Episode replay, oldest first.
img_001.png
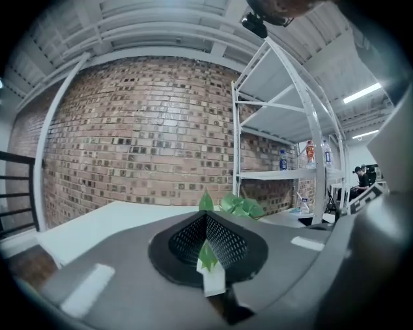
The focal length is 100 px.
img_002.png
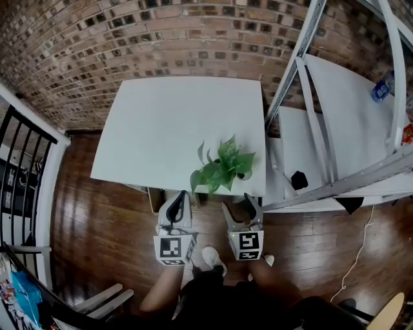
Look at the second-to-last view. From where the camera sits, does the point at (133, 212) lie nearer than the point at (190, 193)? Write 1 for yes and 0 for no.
1
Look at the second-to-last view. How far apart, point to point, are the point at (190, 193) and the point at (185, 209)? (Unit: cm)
11.8 cm
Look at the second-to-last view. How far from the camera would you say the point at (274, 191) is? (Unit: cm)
92.4 cm
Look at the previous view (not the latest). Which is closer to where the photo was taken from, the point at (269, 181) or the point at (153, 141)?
the point at (153, 141)
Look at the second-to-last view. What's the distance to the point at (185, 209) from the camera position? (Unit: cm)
64.6 cm
